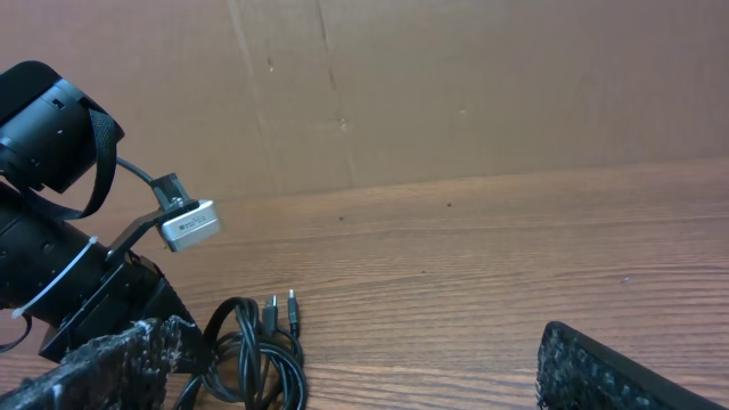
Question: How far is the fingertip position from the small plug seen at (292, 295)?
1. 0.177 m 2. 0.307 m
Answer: 2

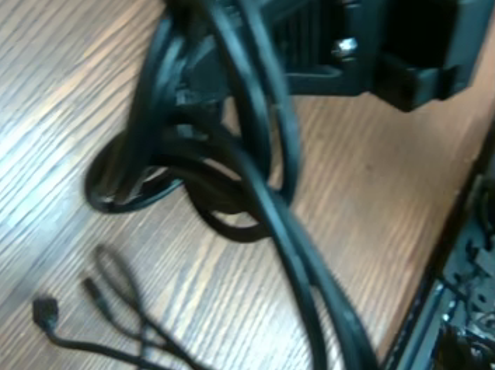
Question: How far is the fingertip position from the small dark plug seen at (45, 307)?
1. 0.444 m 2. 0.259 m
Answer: 2

